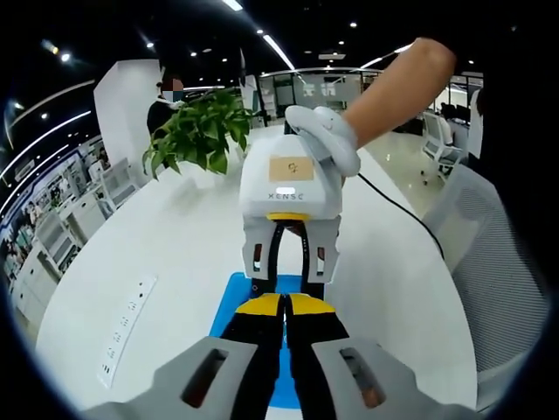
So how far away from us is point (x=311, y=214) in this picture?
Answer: 107 millimeters
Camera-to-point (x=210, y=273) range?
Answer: 314 millimeters
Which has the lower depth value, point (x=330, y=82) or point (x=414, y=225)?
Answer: point (x=414, y=225)
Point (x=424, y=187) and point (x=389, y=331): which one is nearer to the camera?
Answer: point (x=389, y=331)
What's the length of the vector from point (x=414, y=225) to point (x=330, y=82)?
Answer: 6243 millimeters
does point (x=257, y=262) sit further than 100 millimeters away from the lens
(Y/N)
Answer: Y
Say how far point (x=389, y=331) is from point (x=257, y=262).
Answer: 204 millimeters
